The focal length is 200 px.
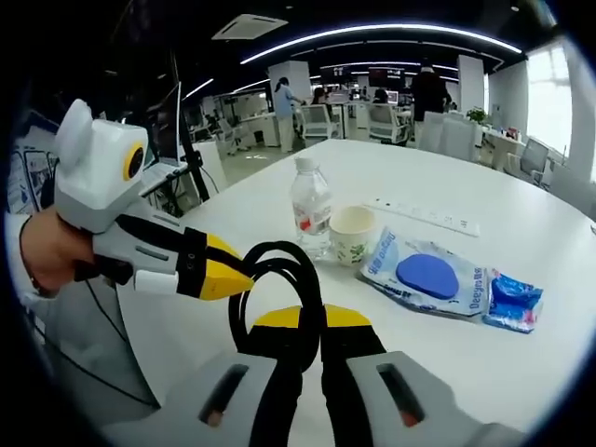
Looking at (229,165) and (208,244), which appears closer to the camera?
(208,244)

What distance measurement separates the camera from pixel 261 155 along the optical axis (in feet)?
12.47

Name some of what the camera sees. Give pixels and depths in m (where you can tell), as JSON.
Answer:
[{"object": "cable", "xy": [275, 279]}, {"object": "bottle", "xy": [310, 206], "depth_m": 0.272}, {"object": "white power strip", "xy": [424, 214], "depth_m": 0.400}]

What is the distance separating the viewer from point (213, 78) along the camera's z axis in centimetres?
398.8

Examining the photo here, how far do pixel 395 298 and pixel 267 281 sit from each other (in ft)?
0.66

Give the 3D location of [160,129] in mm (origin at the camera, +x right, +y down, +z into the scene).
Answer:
(-564, -333, 537)

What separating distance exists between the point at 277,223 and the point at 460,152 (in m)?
1.44

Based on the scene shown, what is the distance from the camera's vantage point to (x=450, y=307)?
201 millimetres

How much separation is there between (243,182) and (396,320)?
2.077ft

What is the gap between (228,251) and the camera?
167 millimetres

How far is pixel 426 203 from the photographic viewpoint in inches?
17.13

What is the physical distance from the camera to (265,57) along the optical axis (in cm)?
416.7

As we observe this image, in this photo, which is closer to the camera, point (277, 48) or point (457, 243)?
point (457, 243)

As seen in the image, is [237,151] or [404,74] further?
[237,151]

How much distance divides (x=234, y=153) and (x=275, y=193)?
14.164 ft

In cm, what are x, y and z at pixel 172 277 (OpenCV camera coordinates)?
(-8.6, 3.9, 9.9)

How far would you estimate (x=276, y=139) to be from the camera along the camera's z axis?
4.02m

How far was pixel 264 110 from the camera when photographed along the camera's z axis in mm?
4700
